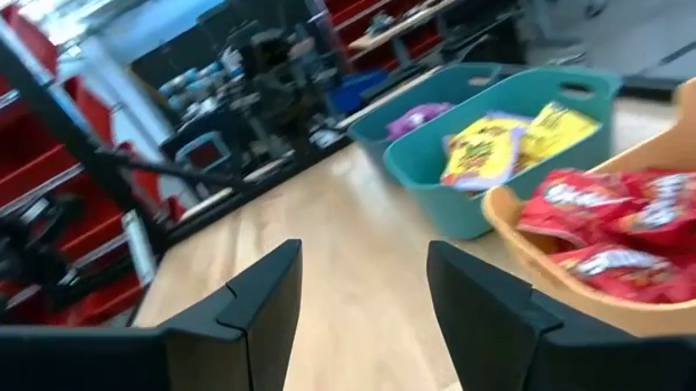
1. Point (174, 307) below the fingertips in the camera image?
yes
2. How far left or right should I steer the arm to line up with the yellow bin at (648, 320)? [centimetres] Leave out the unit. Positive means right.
12.6
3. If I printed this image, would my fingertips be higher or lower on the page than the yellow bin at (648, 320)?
higher
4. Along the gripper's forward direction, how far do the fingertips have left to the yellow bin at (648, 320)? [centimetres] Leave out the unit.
3.2
